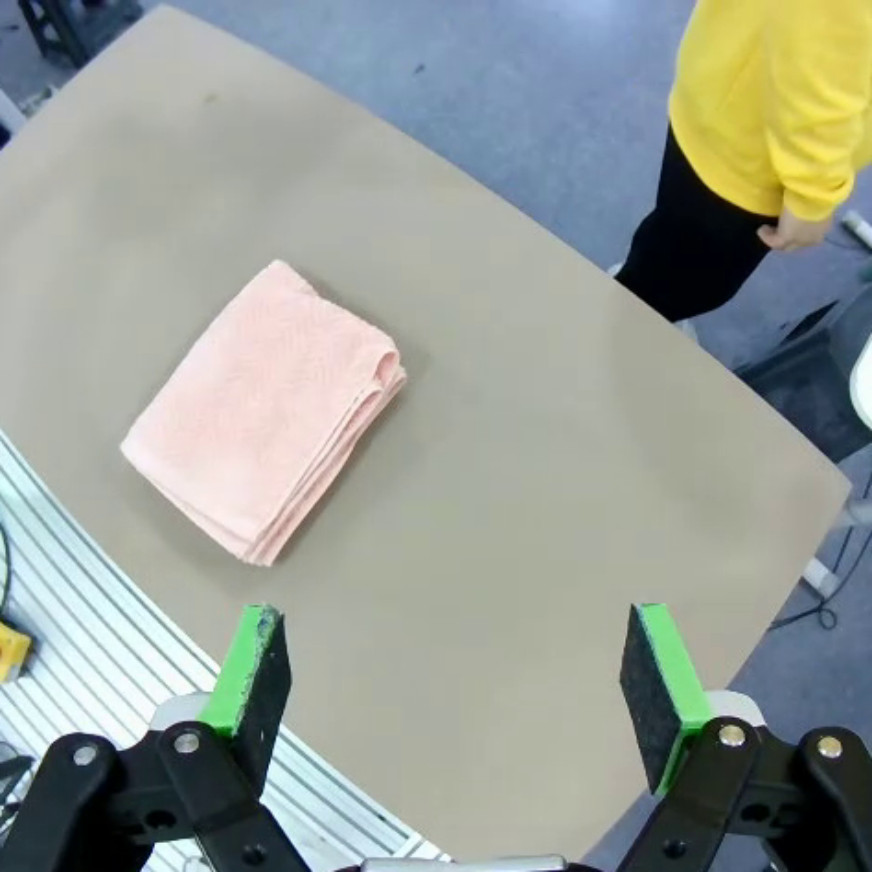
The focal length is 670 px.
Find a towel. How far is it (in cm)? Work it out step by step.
Location: (256, 422)
Edges: (187, 514), (340, 308)
Size in pixels = √((340 − 187)² + (514 − 308)²) = 257 px
Real size ≈ 25.3 cm
Depth = focal length × real size ÷ size in pixels = 670 × 25.3 ÷ 257 = 66.0 cm
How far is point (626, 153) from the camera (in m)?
1.724
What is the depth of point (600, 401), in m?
0.694
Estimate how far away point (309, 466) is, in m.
0.637
